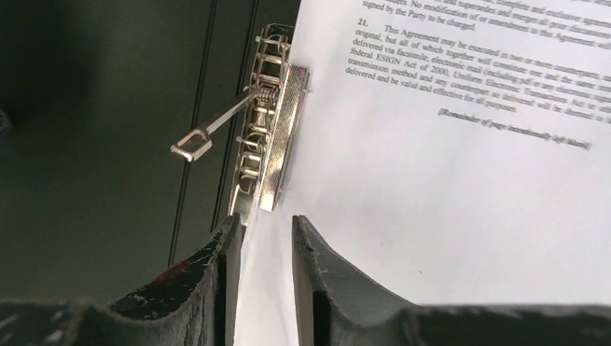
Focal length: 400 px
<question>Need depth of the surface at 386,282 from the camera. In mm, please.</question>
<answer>approximately 205 mm</answer>
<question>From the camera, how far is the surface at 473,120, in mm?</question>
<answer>approximately 189 mm</answer>
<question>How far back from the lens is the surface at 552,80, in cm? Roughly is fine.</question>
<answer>approximately 19 cm</answer>
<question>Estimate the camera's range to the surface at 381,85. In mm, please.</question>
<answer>approximately 188 mm</answer>
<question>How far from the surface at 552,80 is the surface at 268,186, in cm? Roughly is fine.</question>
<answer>approximately 14 cm</answer>
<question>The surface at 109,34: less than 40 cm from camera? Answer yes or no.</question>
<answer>yes</answer>
